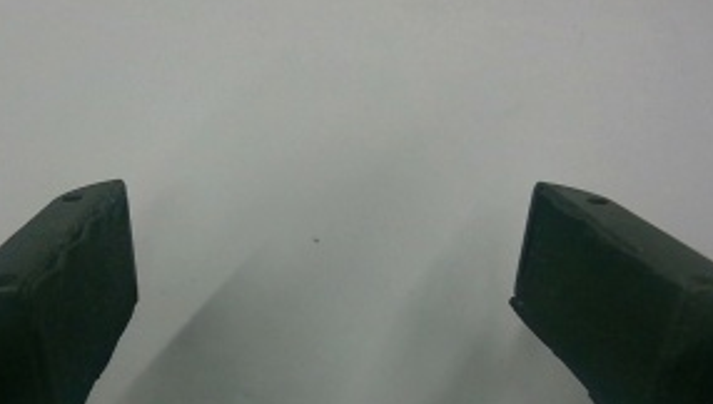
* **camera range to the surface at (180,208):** 0.122 metres.
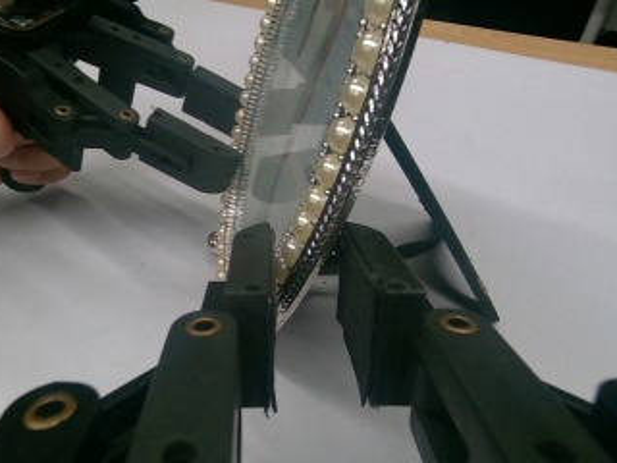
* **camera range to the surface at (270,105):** 0.150 metres.
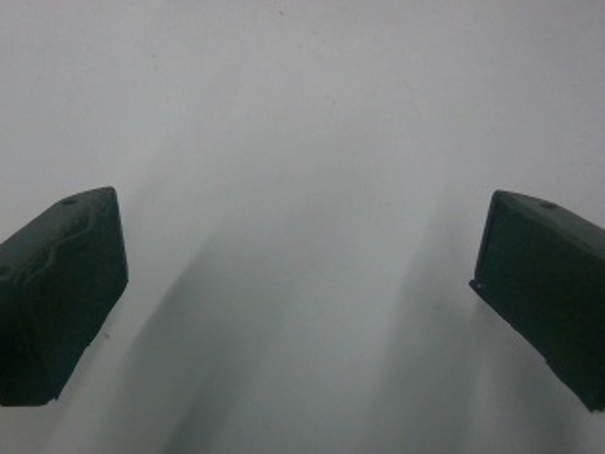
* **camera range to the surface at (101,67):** 0.143 metres.
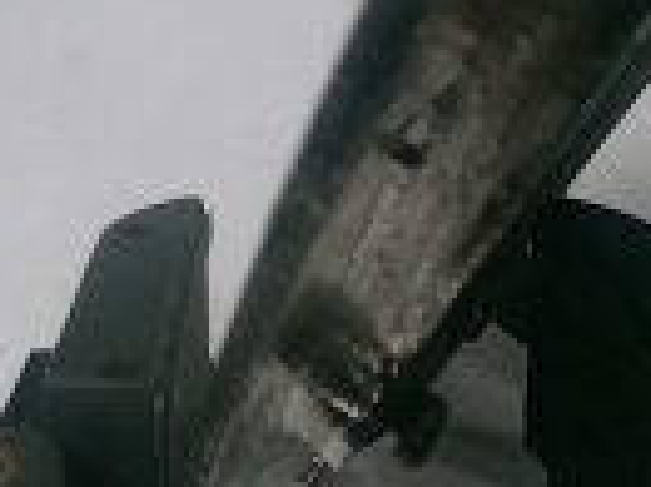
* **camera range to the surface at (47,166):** 0.209 metres.
